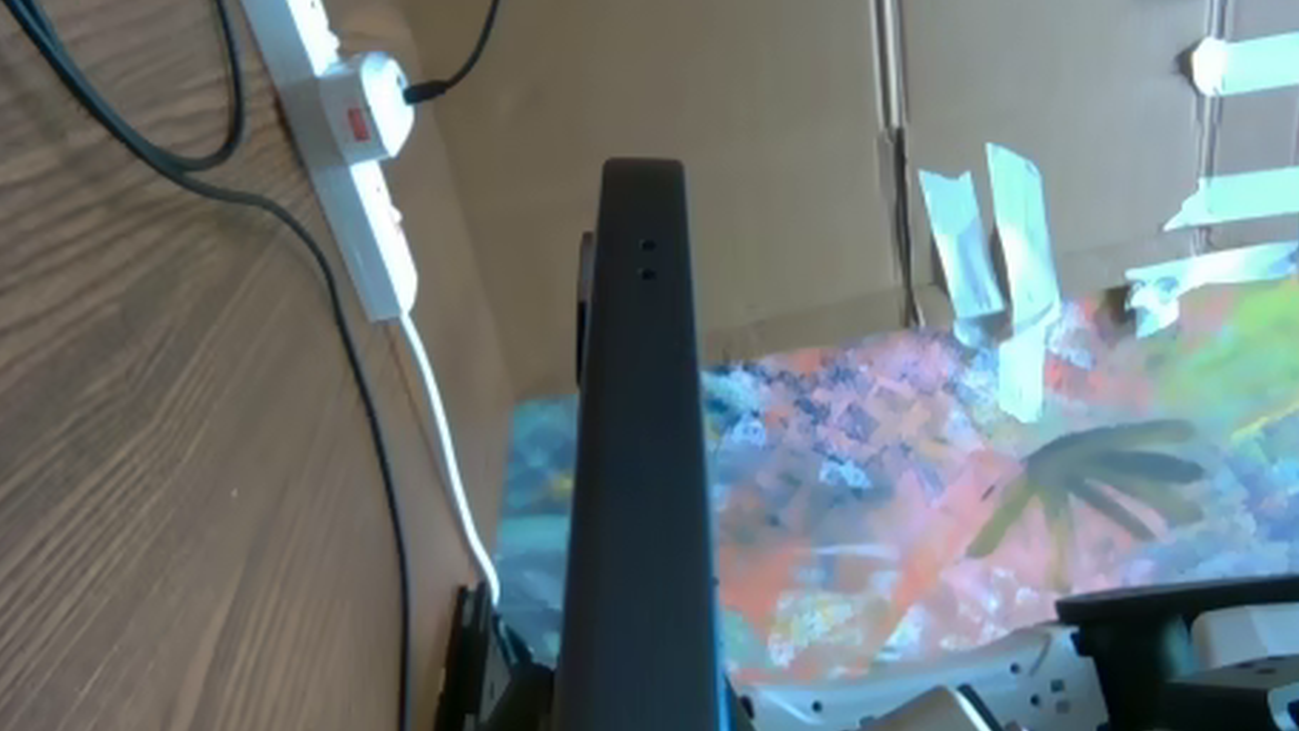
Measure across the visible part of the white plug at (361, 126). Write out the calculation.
Actual size ≈ 6.3 cm
Edges: (302, 150), (411, 107)
Size in the image = √((411 - 302)² + (150 - 107)²) = 117 px
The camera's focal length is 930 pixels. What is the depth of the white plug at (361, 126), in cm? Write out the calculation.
Depth = focal length × actual size / size in the image = 930 × 6.3 / 117 = 50.1 cm
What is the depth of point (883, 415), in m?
1.08
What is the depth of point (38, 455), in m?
0.26
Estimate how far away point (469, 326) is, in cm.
86.9
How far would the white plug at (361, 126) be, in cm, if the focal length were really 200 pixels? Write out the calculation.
Depth = focal length × actual size / size in the image = 200 × 6.3 / 117 = 10.8 cm
